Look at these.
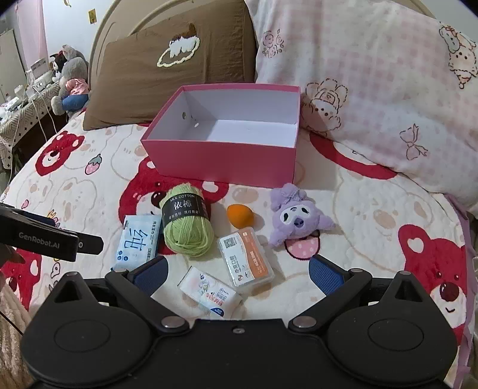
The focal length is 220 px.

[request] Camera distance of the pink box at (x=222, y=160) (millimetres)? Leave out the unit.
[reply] 379
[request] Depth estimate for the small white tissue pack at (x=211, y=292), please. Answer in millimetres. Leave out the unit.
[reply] 297
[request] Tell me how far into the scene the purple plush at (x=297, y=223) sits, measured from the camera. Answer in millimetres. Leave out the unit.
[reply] 334
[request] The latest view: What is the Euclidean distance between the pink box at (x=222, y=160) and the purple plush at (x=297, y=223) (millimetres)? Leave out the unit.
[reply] 164
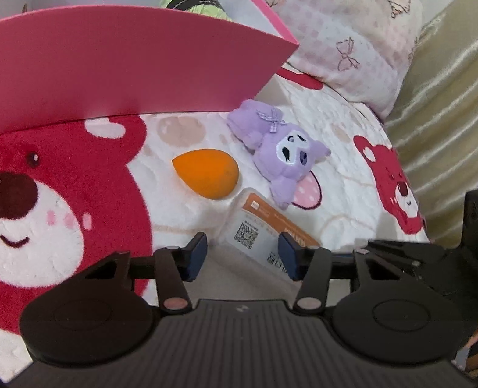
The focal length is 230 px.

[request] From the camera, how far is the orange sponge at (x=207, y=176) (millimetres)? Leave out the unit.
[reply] 171
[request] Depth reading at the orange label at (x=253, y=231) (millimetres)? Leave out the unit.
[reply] 162
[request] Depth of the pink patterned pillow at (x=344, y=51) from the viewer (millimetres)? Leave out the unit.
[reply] 339
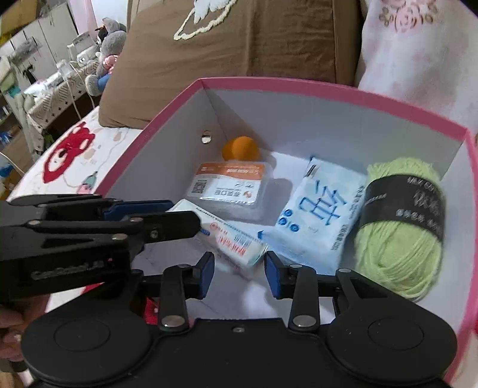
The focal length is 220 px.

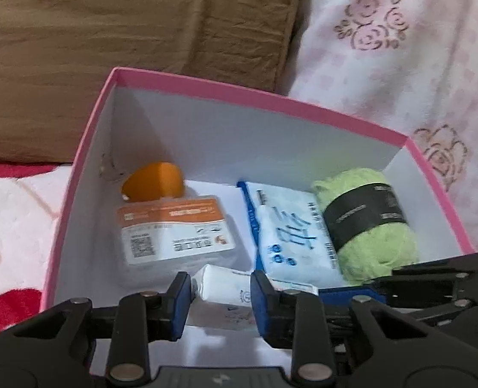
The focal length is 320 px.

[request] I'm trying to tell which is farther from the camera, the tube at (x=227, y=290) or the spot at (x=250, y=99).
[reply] spot at (x=250, y=99)
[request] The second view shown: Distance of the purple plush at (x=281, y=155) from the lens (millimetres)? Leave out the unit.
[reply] 211
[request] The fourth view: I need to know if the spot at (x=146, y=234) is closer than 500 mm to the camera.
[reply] Yes.
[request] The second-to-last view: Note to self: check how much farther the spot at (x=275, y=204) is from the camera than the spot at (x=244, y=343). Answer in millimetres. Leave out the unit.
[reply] 186
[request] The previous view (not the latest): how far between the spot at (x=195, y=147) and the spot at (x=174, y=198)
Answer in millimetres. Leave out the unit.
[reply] 68
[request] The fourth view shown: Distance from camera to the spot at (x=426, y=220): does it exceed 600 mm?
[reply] No.
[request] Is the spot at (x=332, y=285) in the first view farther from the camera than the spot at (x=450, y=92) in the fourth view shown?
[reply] No.
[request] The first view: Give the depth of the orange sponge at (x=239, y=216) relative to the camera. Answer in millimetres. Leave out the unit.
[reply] 358
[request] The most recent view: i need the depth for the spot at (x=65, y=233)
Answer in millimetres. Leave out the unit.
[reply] 122
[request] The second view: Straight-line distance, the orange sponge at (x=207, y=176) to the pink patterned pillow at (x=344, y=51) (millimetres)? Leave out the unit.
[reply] 384
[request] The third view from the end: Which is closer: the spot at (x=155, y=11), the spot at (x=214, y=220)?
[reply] spot at (x=155, y=11)
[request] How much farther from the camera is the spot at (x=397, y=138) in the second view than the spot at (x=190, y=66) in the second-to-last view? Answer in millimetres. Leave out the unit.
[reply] 445
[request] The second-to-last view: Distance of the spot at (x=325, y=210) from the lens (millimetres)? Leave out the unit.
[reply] 191
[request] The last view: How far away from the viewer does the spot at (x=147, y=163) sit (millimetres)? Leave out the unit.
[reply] 278
